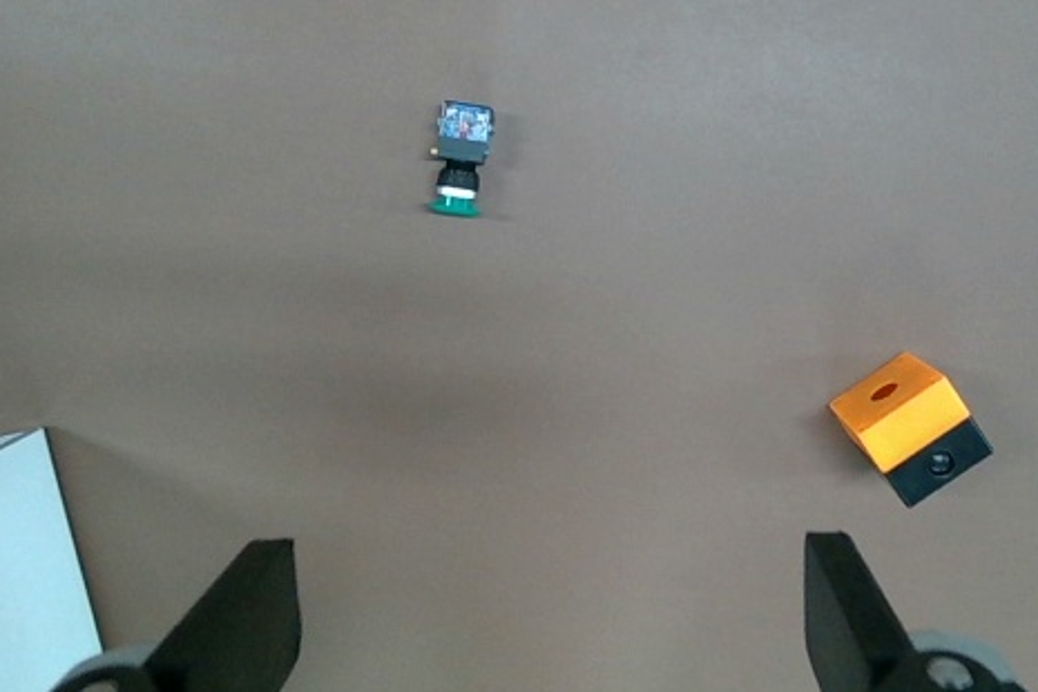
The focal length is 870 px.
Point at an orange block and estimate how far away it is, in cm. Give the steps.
Position in the image: (907, 405)
Endpoints: (852, 441), (947, 378)
Apparent size = √((947 − 852)² + (441 − 378)²) = 114 px
True size ≈ 7.6 cm
Depth = focal length × true size ÷ apparent size = 870 × 7.6 ÷ 114 = 58.0 cm
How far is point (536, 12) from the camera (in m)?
0.620
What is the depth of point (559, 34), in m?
0.622
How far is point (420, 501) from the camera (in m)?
0.655
